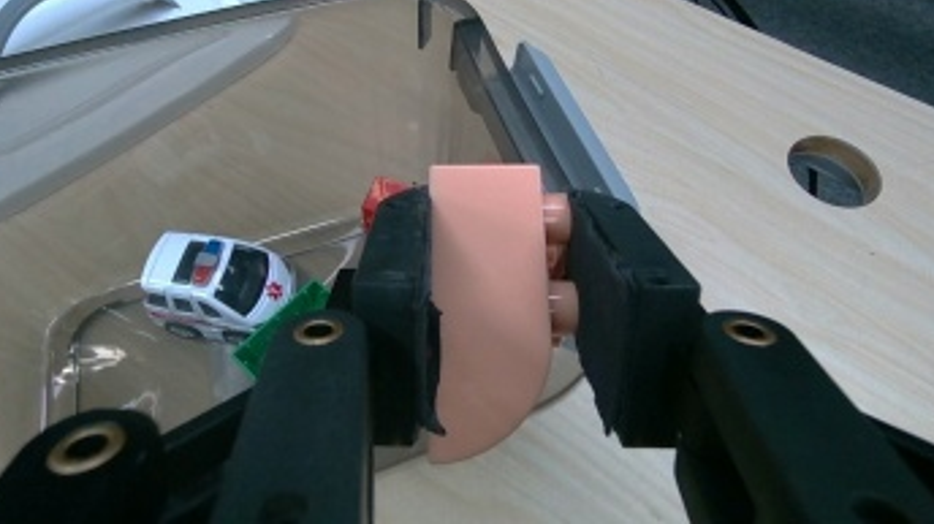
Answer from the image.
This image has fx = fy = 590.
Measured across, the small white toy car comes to 6.2 cm.
